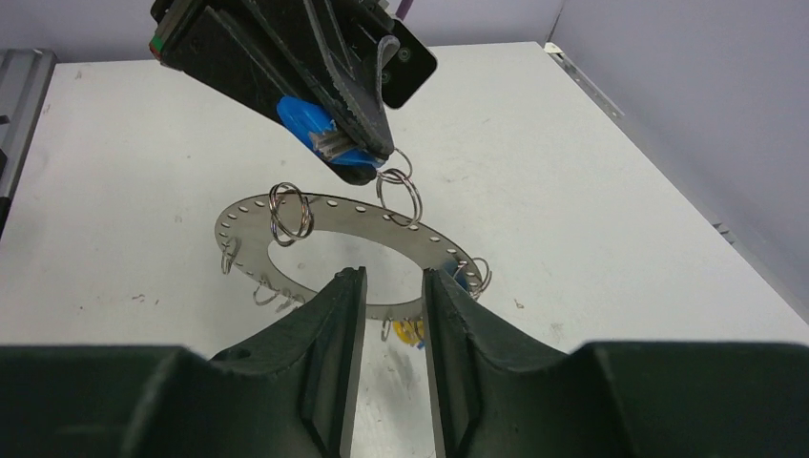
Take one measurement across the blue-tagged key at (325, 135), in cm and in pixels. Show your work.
Real size ~ 2.7 cm
Endpoints: (282, 98), (359, 166)
Size in the image = sqrt((359 - 282)**2 + (166 - 98)**2) = 103 px
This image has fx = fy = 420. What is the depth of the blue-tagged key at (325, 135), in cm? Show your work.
Distance = focal length * real size / size in the image = 420 * 2.7 / 103 = 11.0 cm
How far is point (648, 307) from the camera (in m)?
0.39
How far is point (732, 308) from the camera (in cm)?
40.2
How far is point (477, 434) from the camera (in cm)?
6.7
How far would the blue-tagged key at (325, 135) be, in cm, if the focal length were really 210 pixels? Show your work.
Distance = focal length * real size / size in the image = 210 * 2.7 / 103 = 5.5 cm
